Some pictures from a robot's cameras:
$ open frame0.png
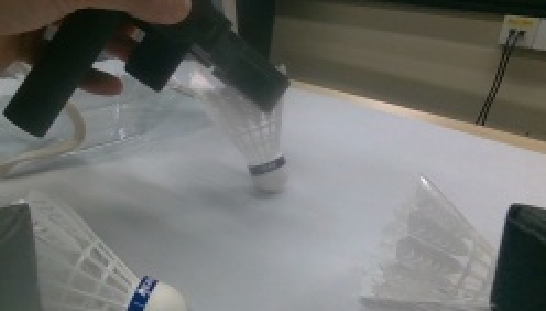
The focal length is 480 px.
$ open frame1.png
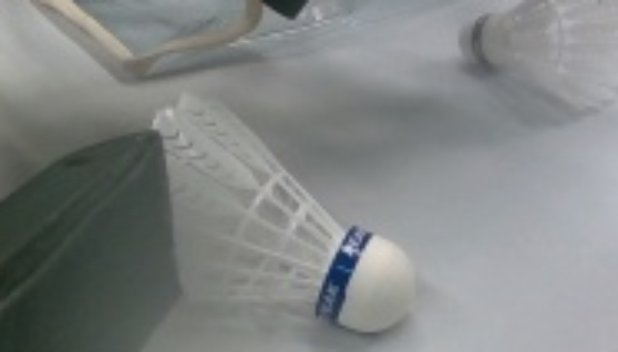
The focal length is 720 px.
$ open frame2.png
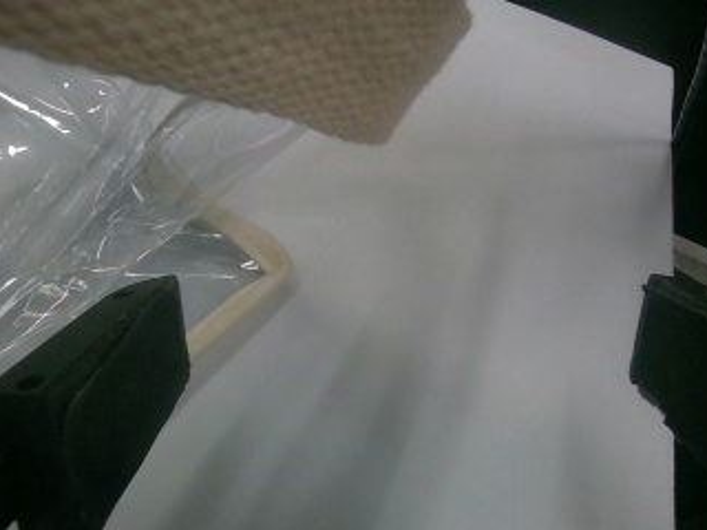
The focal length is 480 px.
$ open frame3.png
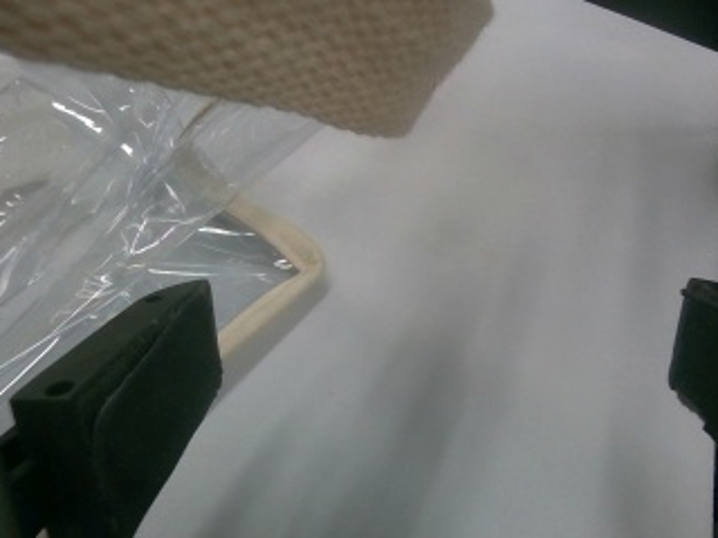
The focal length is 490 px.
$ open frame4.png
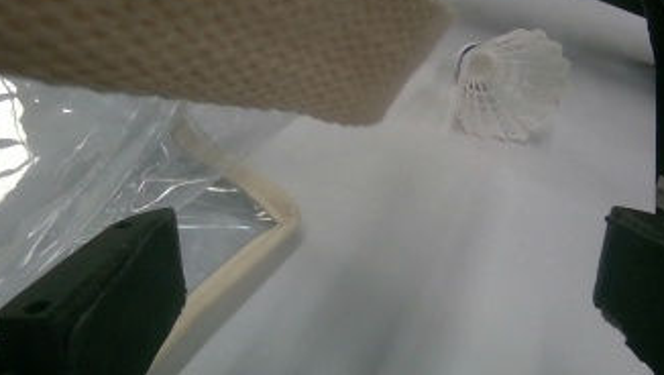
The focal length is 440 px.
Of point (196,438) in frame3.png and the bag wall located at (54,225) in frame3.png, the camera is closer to point (196,438) in frame3.png.
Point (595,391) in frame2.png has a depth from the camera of 6.9 in.
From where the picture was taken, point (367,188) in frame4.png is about 8.2 in away.
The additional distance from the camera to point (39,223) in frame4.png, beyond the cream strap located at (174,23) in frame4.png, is 4.5 in.
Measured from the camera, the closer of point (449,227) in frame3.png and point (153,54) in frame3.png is point (153,54) in frame3.png.
